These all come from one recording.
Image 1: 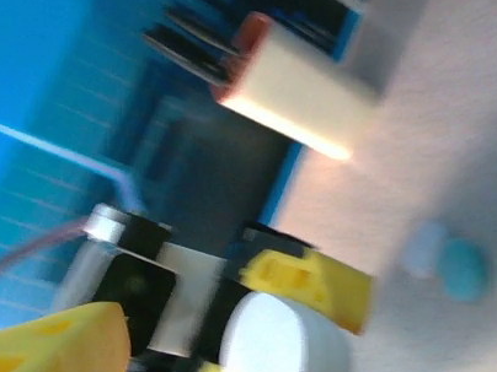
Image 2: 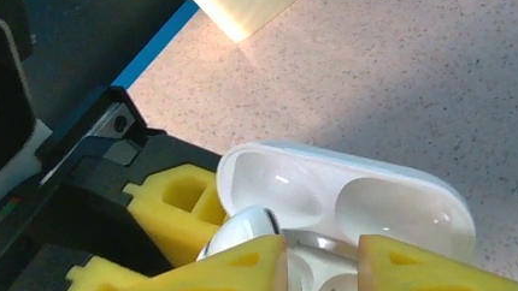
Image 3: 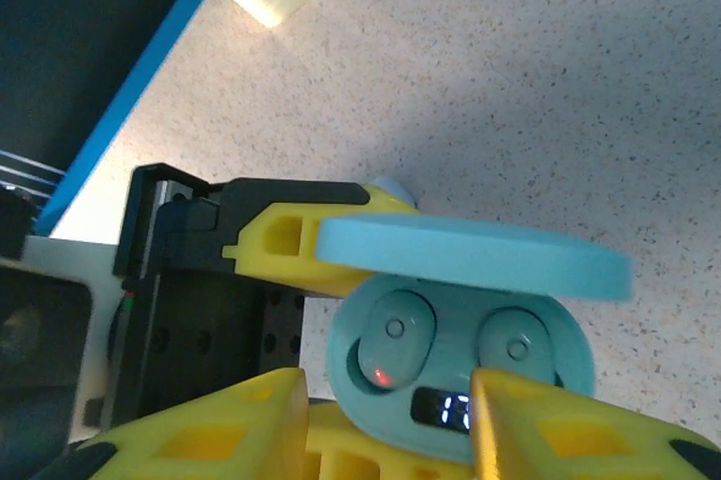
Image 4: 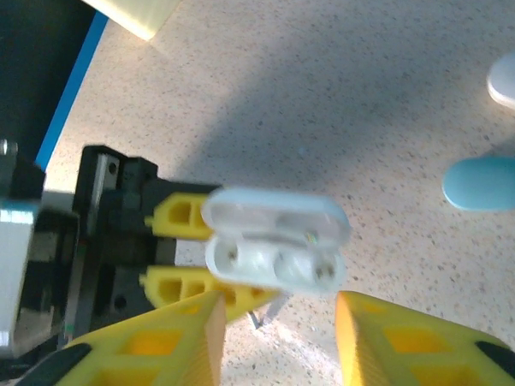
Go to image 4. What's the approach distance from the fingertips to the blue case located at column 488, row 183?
153 millimeters
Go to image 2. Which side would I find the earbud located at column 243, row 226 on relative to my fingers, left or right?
left
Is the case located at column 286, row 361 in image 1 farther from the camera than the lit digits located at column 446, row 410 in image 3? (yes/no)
yes
